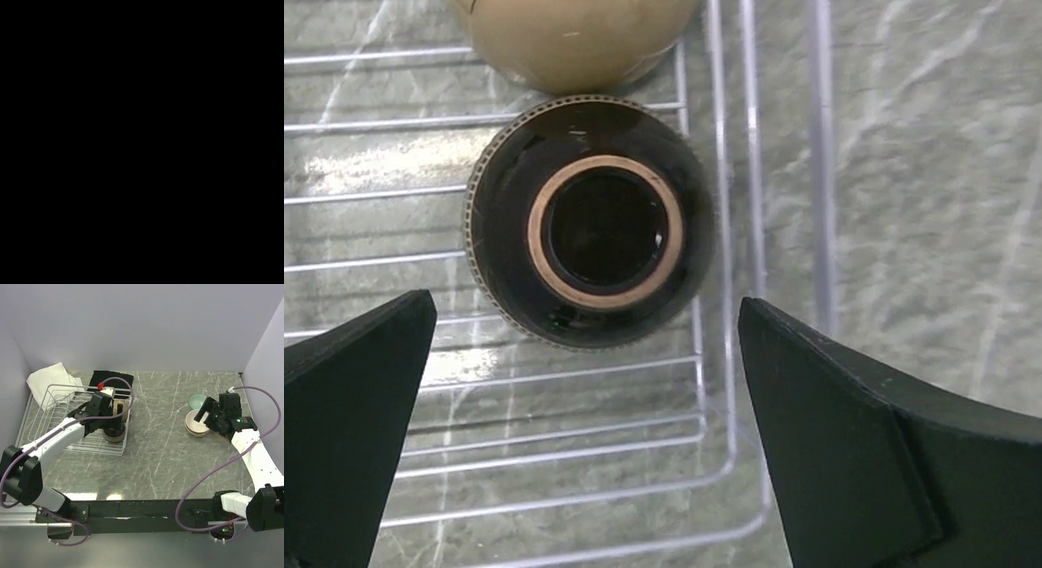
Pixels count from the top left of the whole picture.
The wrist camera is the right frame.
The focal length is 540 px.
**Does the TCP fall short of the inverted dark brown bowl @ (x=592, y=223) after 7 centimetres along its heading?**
No

